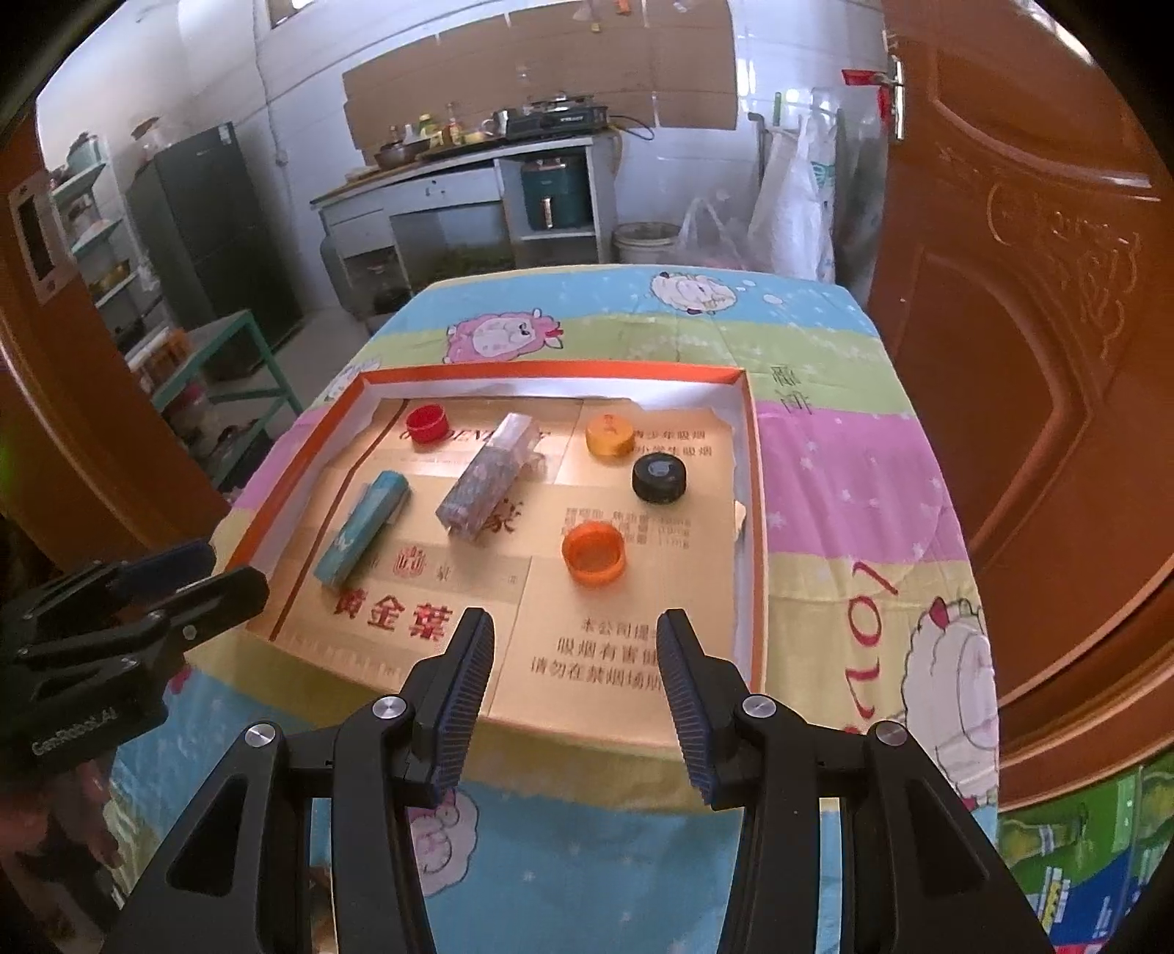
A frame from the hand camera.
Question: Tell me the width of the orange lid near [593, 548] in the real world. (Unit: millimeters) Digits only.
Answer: 29

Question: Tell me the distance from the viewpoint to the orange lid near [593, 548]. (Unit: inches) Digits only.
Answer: 8.6

